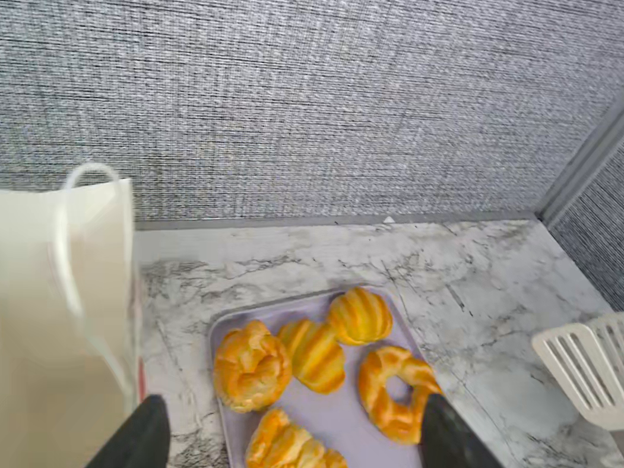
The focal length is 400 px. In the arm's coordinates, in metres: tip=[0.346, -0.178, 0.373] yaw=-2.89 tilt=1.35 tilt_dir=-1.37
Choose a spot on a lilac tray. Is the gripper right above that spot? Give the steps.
Lilac tray: at (383, 463)
Spot straight below the gripper: below the picture
Offset right in the picture ≈ 0.183 m
Offset up in the picture ≈ 0.108 m
Picture right, in the arm's axes = (cos(yaw), sin(yaw)) = (cos(-2.89), sin(-2.89)) = (-0.969, -0.249)
Picture up, in the arm's axes = (-sin(yaw), cos(yaw)) = (0.249, -0.969)
Move = offset right × picture right + offset up × picture up = 0.183 × (-0.969, -0.249) + 0.108 × (0.249, -0.969) = (-0.150, -0.150) m
New position = tip + move = (0.346, -0.178) + (-0.150, -0.150) = (0.196, -0.328) m
Distance to move = √((-0.150)² + (-0.150)²) = 0.212 m
Lined up (within 0.02 m)? 0.212 ≥ 0.02, so no
